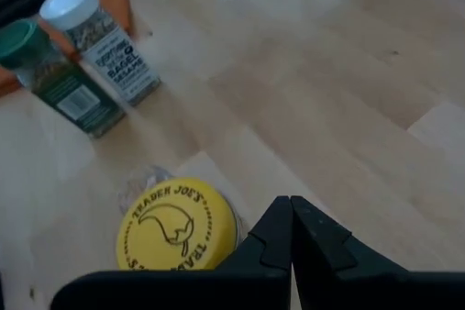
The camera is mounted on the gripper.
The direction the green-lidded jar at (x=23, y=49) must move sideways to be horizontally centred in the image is right.
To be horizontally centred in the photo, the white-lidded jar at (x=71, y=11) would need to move right.
